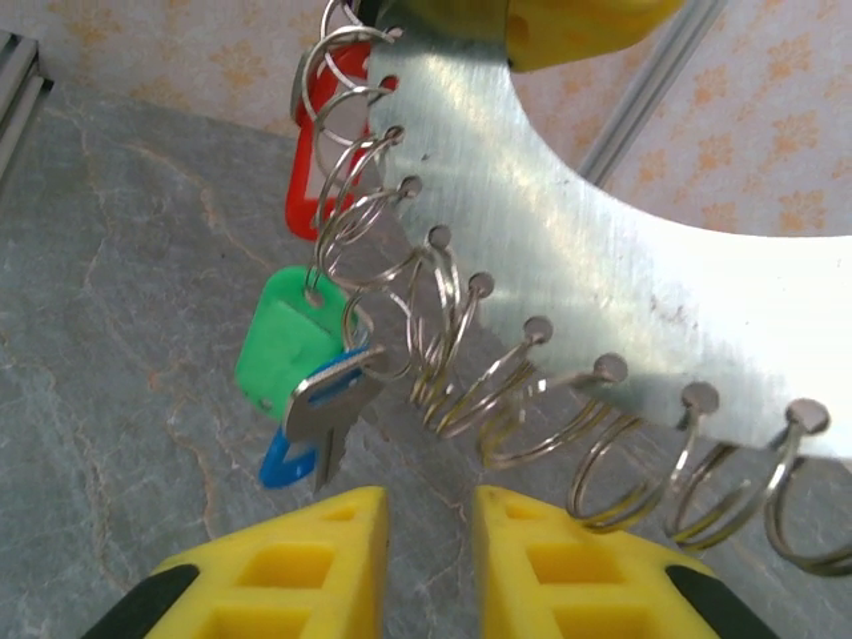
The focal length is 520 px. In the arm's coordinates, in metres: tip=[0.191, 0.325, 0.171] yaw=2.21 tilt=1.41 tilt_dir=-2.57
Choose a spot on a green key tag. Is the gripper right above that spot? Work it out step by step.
Green key tag: pixel (294, 333)
Spot straight below the gripper: (433, 510)
Gap right in the picture ≈ -0.033 m
Gap up in the picture ≈ 0.032 m
Picture right, in the arm's axes = (cos(yaw), sin(yaw)) = (cos(2.21), sin(2.21)) = (-0.597, 0.803)
Picture up, in the arm's axes = (-sin(yaw), cos(yaw)) = (-0.803, -0.597)
Move = gap right × picture right + gap up × picture up = -0.033 × (-0.597, 0.803) + 0.032 × (-0.803, -0.597) = (-0.006, -0.046) m
Target = tip + move = (0.191, 0.325) + (-0.006, -0.046) = (0.185, 0.279) m
Distance to move = √((-0.006)² + (-0.046)²) = 0.046 m
Lined up (within 0.02 m)? 0.046 ≥ 0.02, so no
